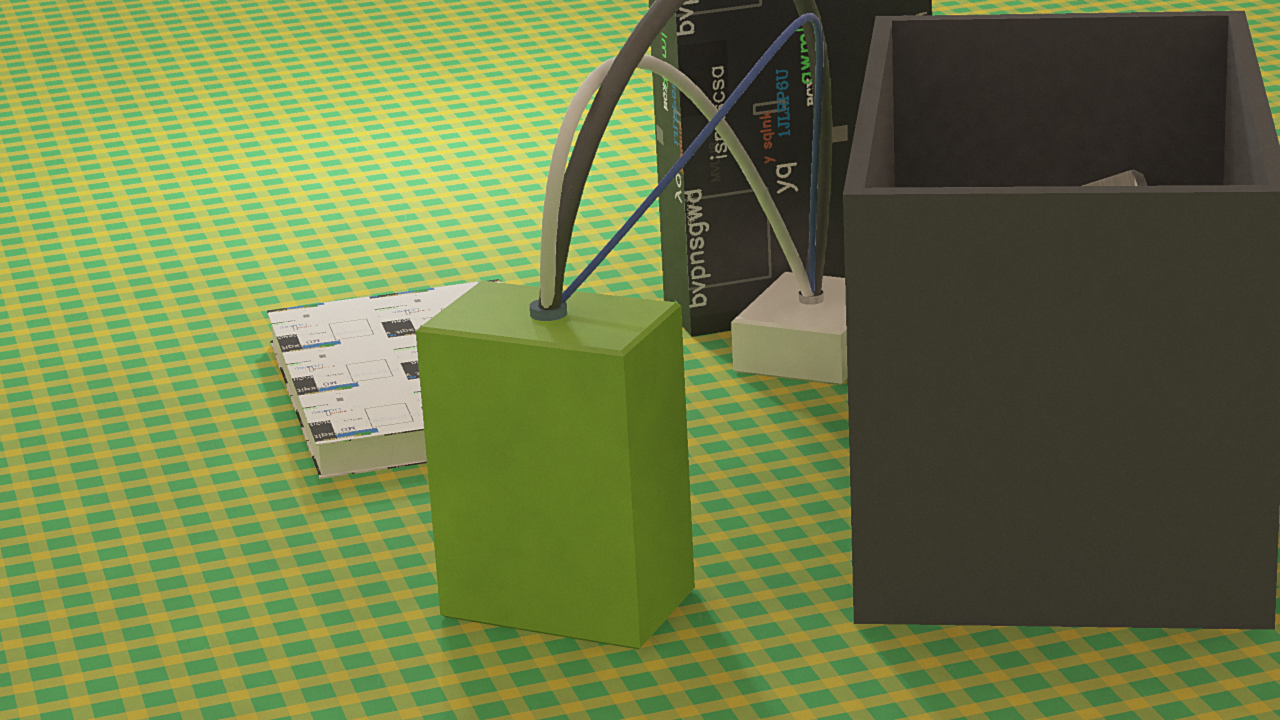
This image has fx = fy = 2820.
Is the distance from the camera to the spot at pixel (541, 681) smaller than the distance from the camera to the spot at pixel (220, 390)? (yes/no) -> Yes
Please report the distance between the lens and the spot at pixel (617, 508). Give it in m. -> Roughly 1.33 meters
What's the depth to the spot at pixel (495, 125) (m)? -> Roughly 2.14 meters
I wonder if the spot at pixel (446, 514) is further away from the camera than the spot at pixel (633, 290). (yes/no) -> No
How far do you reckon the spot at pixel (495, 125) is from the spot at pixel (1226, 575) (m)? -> Roughly 0.94 meters
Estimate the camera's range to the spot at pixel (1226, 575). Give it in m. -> Roughly 1.33 meters
